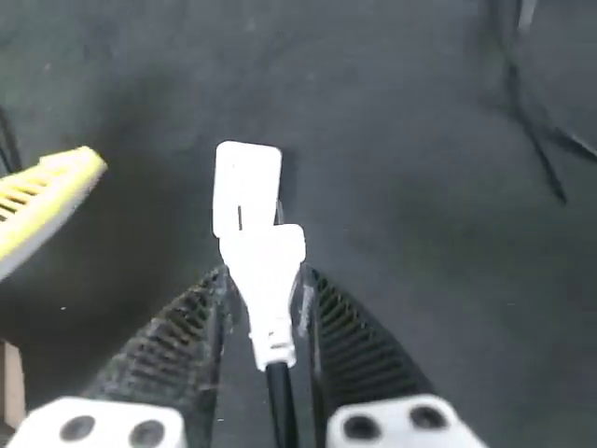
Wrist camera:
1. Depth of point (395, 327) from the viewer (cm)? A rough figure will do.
25 centimetres
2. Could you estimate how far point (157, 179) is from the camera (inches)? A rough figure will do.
9 inches
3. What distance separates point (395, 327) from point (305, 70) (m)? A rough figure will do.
0.16 metres
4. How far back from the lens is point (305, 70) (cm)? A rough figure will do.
22 centimetres
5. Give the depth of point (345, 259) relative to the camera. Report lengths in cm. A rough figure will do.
24 centimetres
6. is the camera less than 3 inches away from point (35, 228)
no
